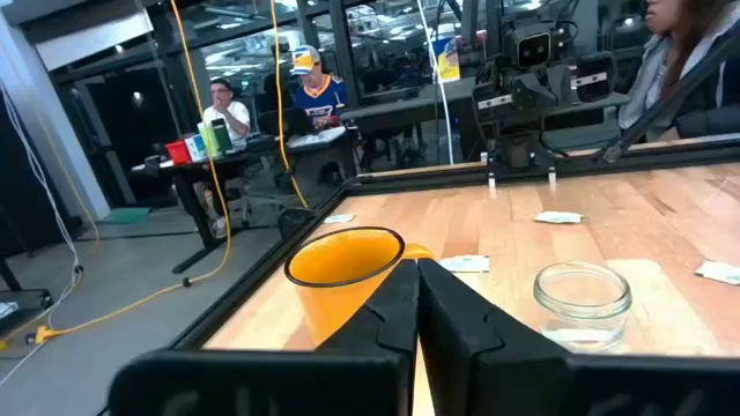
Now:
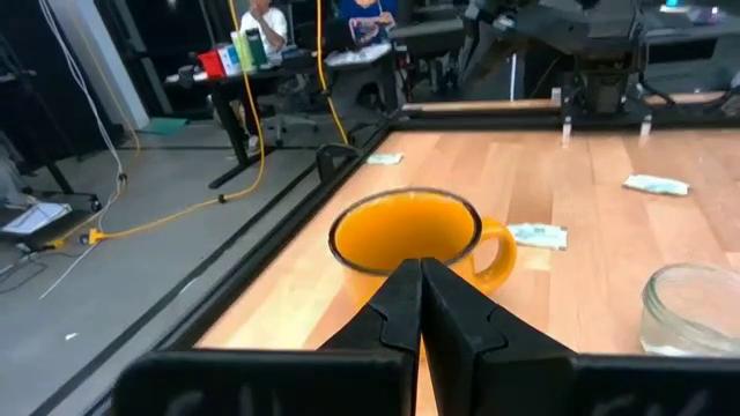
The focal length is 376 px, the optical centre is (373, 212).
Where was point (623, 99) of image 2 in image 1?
[532, 156]
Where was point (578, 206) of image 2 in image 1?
[499, 239]
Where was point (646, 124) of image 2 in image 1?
[552, 173]
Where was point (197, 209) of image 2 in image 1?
[159, 296]
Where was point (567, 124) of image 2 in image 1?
[491, 178]
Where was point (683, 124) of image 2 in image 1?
[580, 171]
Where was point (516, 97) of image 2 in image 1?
[455, 162]
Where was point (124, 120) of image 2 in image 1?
[83, 212]
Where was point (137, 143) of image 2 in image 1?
[96, 234]
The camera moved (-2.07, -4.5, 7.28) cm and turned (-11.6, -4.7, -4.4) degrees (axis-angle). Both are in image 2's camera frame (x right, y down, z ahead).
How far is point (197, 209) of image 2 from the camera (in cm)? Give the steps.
Same point in image 1: (159, 296)
Lens distortion: small
With the camera's turn undone = (159, 296) rotated by (11.6, 4.7, 4.4) degrees = (199, 202)
Parallax in y = 202 - 209 = -7 px, too small to triangulate
Depth by eye ≈ 262.7 cm
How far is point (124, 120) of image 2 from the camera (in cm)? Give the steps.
Same point in image 1: (83, 212)
Lens distortion: small
With the camera's turn undone = (83, 212) rotated by (11.6, 4.7, 4.4) degrees = (126, 116)
Parallax in y = 116 - 120 = -4 px, too small to triangulate
Depth by eye ≈ 429.7 cm
